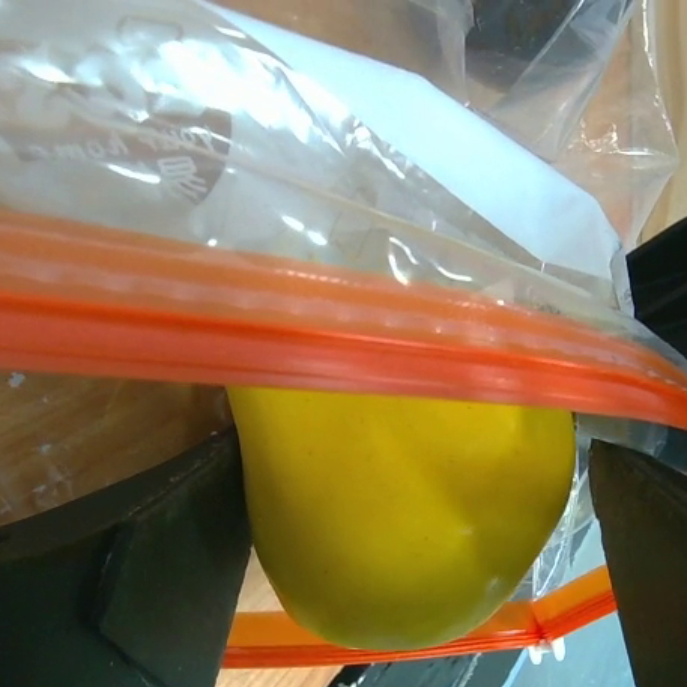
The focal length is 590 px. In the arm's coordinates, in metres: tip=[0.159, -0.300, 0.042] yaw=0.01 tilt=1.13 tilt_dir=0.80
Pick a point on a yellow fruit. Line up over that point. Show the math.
Yellow fruit: at (405, 514)
Spot straight below the gripper: (321, 415)
Gap right in the picture ≈ -0.038 m (measured parallel to the ground, though from here the point appears right of the landing spot)
Gap up in the picture ≈ -0.002 m
Picture right, in the arm's axes = (cos(yaw), sin(yaw)) = (cos(0.01), sin(0.01)) = (1.000, 0.010)
Picture up, in the arm's axes = (-sin(yaw), cos(yaw)) = (-0.010, 1.000)
Move = gap right × picture right + gap up × picture up = -0.038 × (1.000, 0.010) + (-0.002) × (-0.010, 1.000) = (-0.038, -0.002) m
New position = tip + move = (0.159, -0.300) + (-0.038, -0.002) = (0.121, -0.302) m
Distance to move = √((-0.038)² + (-0.002)²) = 0.038 m
Lined up before the move (within 0.02 m)? 0.038 ≥ 0.02, so no
